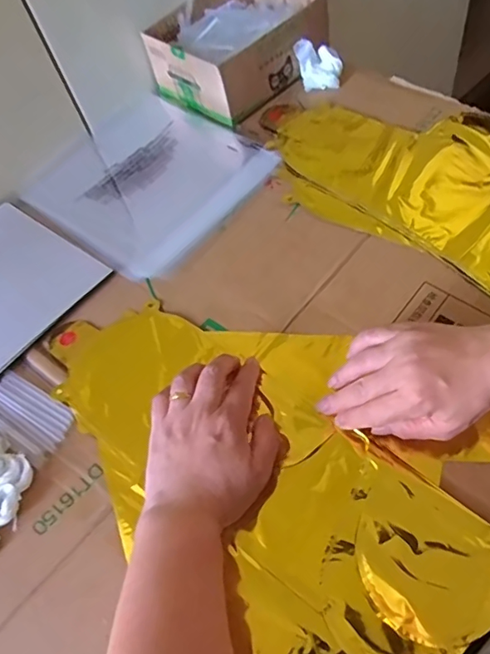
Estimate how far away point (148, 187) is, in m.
0.555
